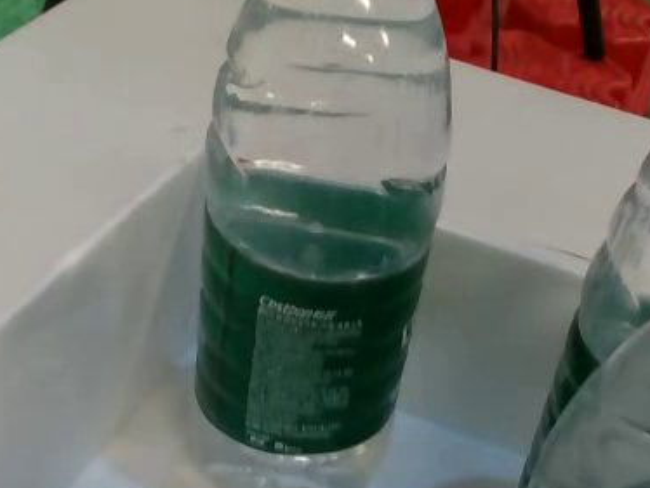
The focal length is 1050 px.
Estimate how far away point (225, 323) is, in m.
0.28
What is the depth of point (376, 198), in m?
0.25
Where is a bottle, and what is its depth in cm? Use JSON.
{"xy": [329, 132], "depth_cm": 24.2}
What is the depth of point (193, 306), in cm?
35.2
